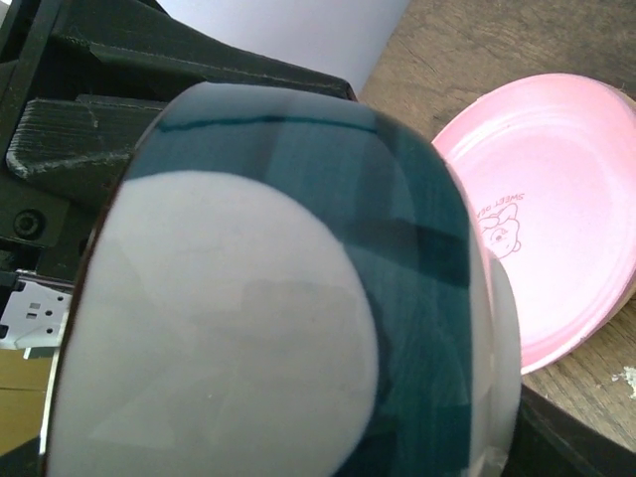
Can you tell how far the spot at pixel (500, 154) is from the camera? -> Approx. 28.0 centimetres.
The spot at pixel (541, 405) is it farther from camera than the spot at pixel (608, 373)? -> No.
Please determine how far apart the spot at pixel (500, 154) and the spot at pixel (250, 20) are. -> Approx. 44.2 centimetres.
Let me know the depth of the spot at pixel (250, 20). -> Approx. 55.9 centimetres.
